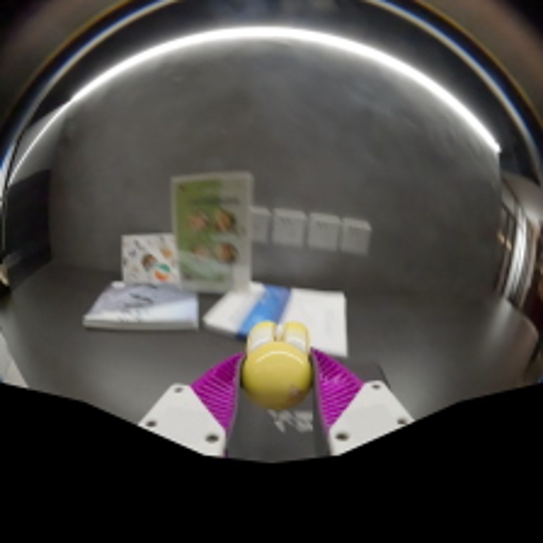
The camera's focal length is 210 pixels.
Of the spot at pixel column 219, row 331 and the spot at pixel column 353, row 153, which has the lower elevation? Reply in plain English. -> It's the spot at pixel column 219, row 331.
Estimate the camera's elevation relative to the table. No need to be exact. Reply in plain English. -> The camera is at 286mm.
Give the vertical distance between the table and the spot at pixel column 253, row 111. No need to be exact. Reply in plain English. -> It's 536mm up.
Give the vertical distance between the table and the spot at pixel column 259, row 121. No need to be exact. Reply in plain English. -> Its height is 500mm.
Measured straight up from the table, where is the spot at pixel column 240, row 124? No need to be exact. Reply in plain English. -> Its height is 490mm.
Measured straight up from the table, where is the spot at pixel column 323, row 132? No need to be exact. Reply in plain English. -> Its height is 492mm.
